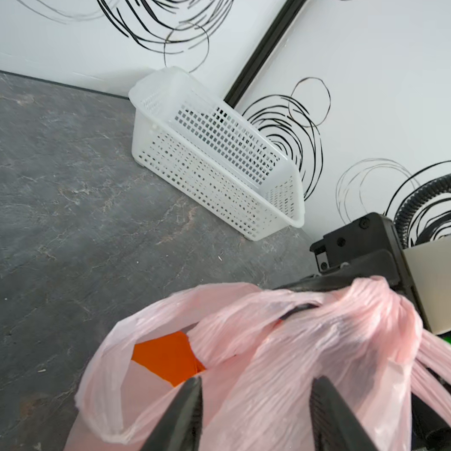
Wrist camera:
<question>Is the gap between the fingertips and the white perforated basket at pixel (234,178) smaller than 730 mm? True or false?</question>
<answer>True</answer>
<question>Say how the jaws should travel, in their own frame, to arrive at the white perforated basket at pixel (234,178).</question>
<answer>34 mm left, 67 mm down, 382 mm forward</answer>
